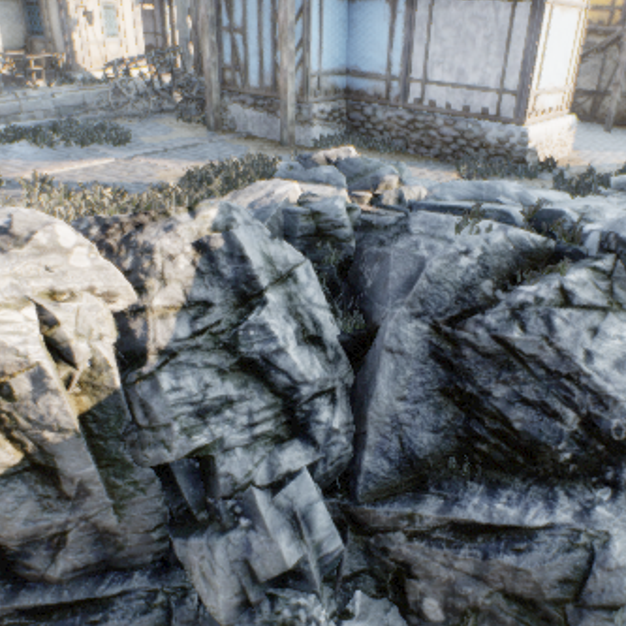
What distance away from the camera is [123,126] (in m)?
15.7

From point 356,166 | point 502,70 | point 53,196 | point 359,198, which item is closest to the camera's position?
point 53,196

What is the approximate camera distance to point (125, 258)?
8.30 meters

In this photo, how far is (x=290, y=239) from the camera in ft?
32.4

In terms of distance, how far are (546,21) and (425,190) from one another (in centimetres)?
516

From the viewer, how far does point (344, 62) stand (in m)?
15.7

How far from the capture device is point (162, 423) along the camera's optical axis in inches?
300

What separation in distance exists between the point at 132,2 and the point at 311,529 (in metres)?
25.1

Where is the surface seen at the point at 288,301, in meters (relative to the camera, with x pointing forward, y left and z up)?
(9.01, 0.33, 0.15)

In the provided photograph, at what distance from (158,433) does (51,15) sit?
2203 cm

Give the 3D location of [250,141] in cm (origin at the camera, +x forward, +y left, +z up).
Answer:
(1561, 150, 430)

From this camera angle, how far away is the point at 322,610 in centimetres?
845

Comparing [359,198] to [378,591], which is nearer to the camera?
[378,591]

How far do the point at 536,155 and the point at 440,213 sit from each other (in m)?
5.25

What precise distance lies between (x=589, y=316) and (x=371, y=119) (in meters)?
8.88

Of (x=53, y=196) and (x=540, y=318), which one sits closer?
(x=540, y=318)

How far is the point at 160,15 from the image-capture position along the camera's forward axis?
28.6m

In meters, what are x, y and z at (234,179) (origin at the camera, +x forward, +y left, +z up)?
(10.65, 1.32, 2.28)

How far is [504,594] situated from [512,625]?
1.78ft

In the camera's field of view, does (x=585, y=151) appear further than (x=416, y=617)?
Yes

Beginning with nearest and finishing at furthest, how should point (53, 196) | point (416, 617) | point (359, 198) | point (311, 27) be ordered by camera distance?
point (416, 617), point (53, 196), point (359, 198), point (311, 27)

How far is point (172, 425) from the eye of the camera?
7611 millimetres

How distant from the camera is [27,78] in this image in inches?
887
